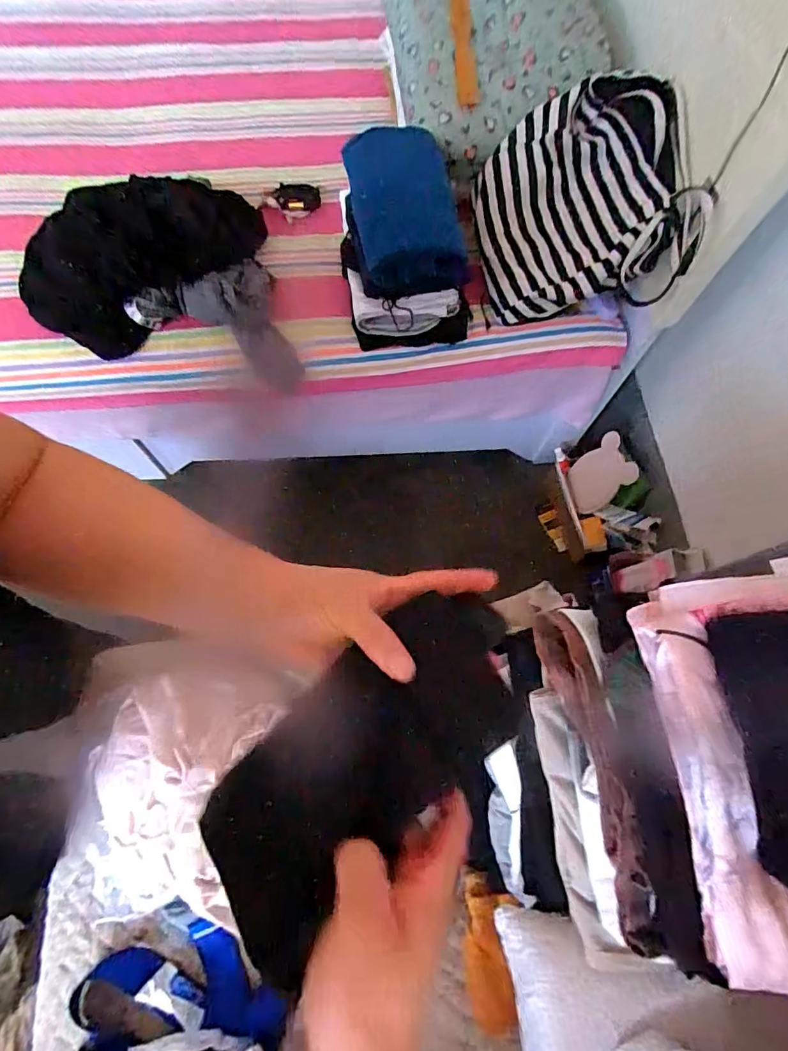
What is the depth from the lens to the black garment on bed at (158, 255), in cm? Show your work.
Edge pixels: (50, 332), (233, 191)
Real size across the line of sight ≈ 39.7 cm
Size in the image = sqrt((233 - 50)^2 + (332 - 191)^2) = 231 px
Focal length ≈ 480 px
Depth = focal length * real size / size in the image = 480 * 39.7 / 231 = 82.5 cm
